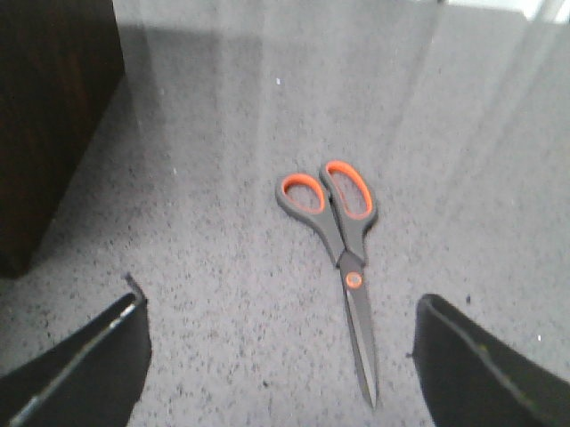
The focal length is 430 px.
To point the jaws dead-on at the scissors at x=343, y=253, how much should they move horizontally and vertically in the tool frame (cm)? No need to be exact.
4 cm to the right / 7 cm down
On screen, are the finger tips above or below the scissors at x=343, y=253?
below
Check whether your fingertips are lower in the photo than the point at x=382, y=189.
yes
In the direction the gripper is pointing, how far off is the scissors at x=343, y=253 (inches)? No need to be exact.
7 in
